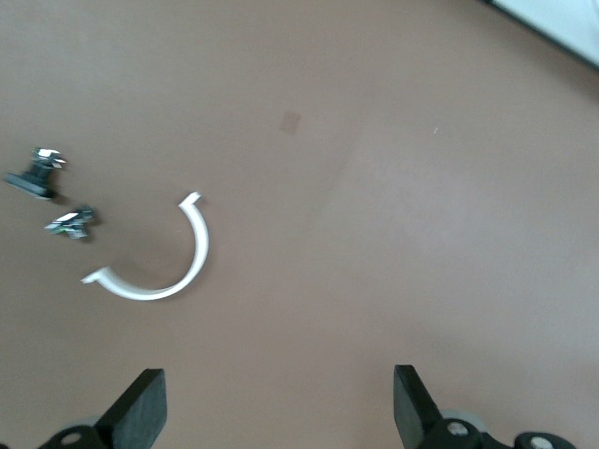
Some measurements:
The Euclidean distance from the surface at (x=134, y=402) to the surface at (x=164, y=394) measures 29 millimetres.
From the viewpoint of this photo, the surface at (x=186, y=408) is 588 millimetres away.
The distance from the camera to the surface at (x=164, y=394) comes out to 152 millimetres.
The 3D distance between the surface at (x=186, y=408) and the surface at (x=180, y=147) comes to 391 millimetres.
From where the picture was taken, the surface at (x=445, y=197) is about 580 millimetres away.
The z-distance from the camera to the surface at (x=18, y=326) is 556 millimetres.
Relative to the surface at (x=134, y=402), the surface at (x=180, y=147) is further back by 420 millimetres.
